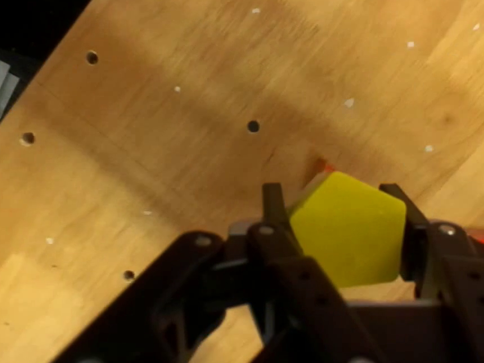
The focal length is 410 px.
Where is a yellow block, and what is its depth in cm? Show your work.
Pixel: (347, 216)
Endpoints: (292, 207), (400, 258)
Size in the image = √((400 − 292)² + (258 − 207)²) = 119 px
Actual size ≈ 4.1 cm
Depth = focal length × actual size / size in the image = 410 × 4.1 / 119 = 14.1 cm
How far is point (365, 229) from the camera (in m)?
0.143
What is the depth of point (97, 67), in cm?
31.1
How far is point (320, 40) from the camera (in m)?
0.310
